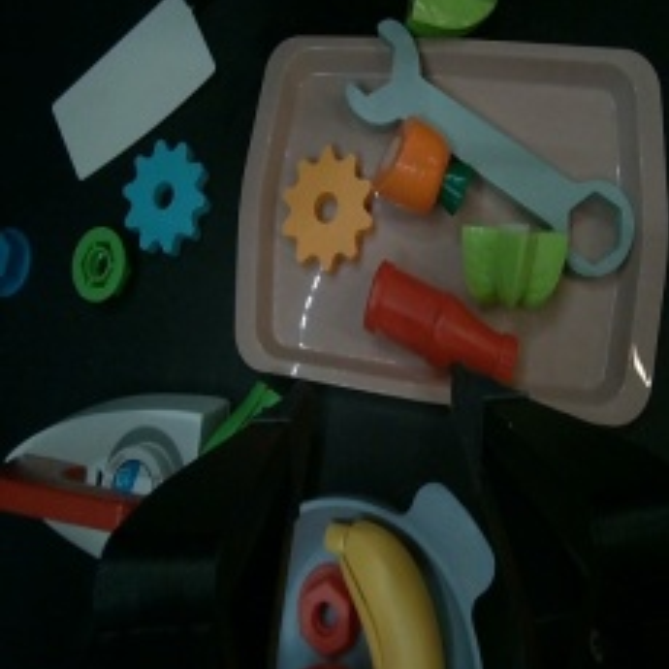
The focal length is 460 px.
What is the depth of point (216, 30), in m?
0.298
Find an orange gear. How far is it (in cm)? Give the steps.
Pixel: (324, 234)
Opposite edges: (288, 204), (369, 211)
Apparent size = √((369 − 288)² + (211 − 204)²) = 81 px
Actual size ≈ 4.9 cm
Distance = focal length × actual size / apparent size = 460 × 4.9 / 81 = 27.8 cm
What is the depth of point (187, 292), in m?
0.277
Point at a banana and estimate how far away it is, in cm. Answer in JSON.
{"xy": [391, 597], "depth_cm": 19.8}
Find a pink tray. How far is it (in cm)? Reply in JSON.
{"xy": [589, 356], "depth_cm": 23.9}
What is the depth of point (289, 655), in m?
0.227
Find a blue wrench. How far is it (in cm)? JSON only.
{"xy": [516, 170], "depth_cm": 24.4}
